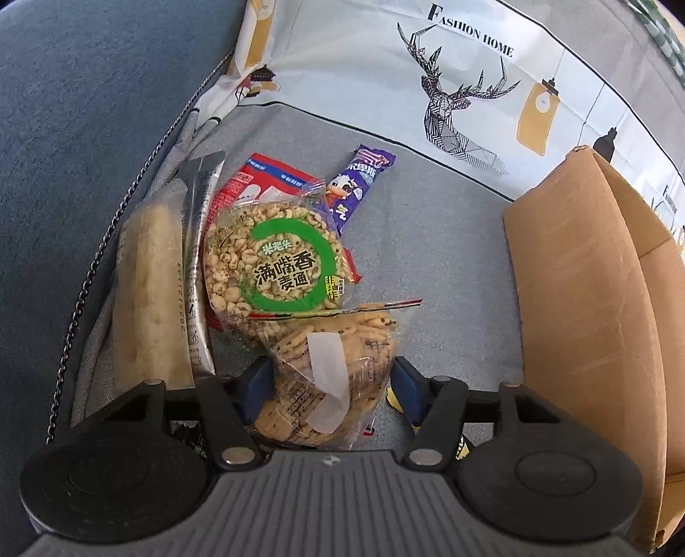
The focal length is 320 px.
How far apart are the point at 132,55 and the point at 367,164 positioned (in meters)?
0.193

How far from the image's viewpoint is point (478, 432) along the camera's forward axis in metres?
0.193

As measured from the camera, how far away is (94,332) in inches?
5.76

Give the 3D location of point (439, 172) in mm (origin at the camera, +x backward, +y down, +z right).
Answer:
(-305, -119, 110)

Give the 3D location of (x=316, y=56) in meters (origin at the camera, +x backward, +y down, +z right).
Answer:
(-0.316, -0.282, -0.021)

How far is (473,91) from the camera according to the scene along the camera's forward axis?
344 millimetres

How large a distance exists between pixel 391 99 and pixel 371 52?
6.8cm

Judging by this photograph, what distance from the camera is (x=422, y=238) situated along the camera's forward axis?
0.852 feet

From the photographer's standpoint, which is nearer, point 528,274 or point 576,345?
point 576,345

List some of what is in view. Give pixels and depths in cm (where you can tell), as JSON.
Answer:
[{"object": "clear cracker bag", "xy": [334, 369]}, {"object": "grey cloth", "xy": [450, 266], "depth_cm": 25.7}]

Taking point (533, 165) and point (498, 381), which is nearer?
point (498, 381)

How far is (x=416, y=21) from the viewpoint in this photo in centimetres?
29.1

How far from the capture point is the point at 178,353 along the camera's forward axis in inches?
5.66

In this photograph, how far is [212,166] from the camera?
0.197 metres

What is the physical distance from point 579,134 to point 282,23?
483 millimetres

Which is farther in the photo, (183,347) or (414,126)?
(414,126)

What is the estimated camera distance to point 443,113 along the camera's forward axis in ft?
1.175

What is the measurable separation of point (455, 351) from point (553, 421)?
162mm
